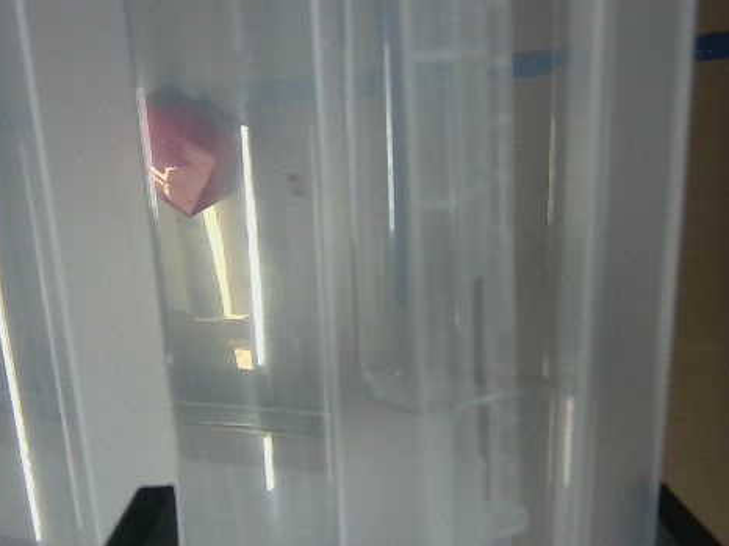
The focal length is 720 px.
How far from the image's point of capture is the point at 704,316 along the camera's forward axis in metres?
0.306

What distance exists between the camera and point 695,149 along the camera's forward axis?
286 millimetres

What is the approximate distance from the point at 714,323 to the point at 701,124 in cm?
8.3

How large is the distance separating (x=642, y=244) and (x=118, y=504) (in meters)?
0.242

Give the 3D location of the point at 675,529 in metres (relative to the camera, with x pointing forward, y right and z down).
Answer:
(0.127, 0.053, 0.044)

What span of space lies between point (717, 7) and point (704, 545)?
0.721ft

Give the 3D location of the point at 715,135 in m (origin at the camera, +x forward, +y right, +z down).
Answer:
(0.283, 0.137, -0.054)

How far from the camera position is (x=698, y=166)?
28.8 cm

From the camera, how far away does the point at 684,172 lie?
28.9 centimetres

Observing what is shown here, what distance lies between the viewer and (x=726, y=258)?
296 millimetres

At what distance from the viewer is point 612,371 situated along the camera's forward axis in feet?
0.994

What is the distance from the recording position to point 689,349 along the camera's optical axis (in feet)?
1.021

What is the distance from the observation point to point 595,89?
10.88 inches

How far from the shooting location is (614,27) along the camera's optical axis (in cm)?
27.1

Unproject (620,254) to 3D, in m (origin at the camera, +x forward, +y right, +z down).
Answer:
(0.295, 0.103, -0.008)
